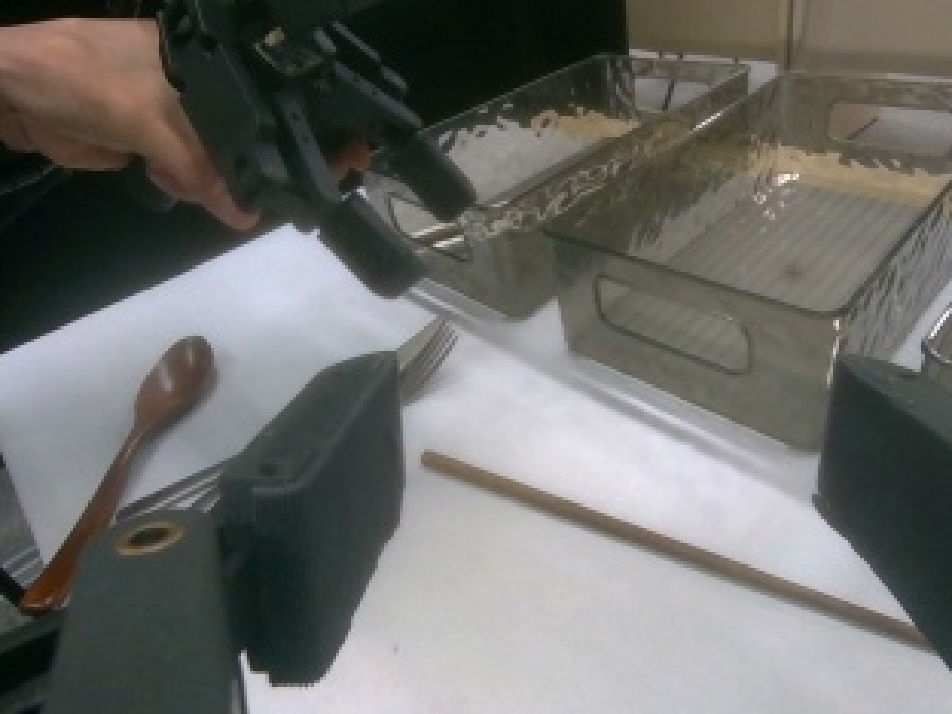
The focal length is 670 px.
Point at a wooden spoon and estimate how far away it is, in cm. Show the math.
Pixel: (135, 440)
Edges: (23, 609), (207, 340)
Size in the image = √((207 - 23)² + (609 - 340)²) = 326 px
Actual size ≈ 17.2 cm
Depth = focal length · actual size / size in the image = 670 · 17.2 / 326 = 35.3 cm
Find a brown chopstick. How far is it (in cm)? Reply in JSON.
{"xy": [669, 544], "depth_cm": 26.6}
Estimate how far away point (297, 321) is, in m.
0.447
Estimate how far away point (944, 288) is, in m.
0.366
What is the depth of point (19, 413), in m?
0.411
